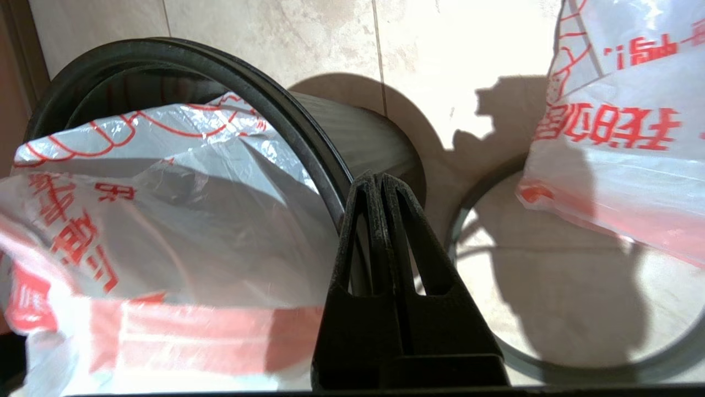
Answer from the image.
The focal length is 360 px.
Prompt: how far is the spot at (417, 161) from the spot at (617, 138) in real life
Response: Approx. 19.8 cm

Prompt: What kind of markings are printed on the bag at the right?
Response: Red characters and curved red lines

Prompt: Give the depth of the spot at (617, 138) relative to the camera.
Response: Approx. 21.2 cm

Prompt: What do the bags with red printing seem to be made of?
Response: They seem to be made of thin, translucent plastic.

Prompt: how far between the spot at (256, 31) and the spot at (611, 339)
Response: Approx. 51.5 cm

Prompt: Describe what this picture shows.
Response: A black gripper reaches down over a tiled floor, with a white and red plastic bag in a dark-rimmed round bin on the left, and a similar bag and a dark ring on the right.

